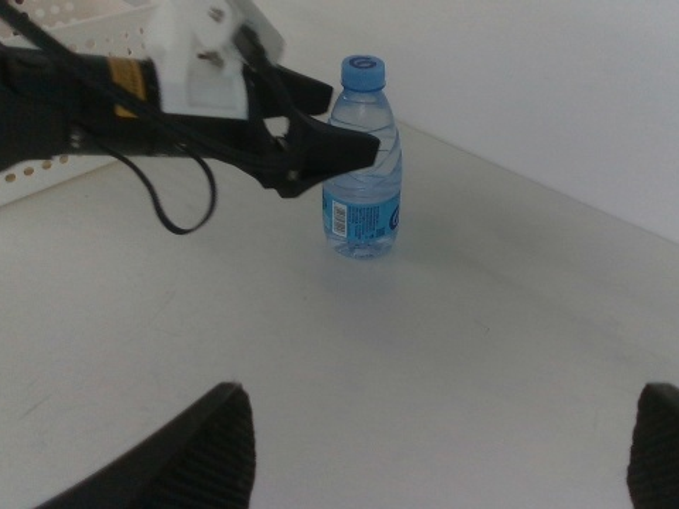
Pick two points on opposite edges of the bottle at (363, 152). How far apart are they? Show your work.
Actual size ≈ 16.5 cm
Endpoints: (356, 258), (371, 57)
Size in pixels = √((371 - 356)² + (258 - 57)²) = 202 px
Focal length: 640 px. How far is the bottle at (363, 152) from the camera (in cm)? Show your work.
Distance = focal length × actual size / size in pixels = 640 × 16.5 / 202 = 52.3 cm
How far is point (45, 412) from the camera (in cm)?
40.8
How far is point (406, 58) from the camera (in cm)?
69.2
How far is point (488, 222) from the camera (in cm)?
60.3
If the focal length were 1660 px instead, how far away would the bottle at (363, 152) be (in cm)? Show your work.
Distance = focal length × actual size / size in pixels = 1660 × 16.5 / 202 = 135.6 cm
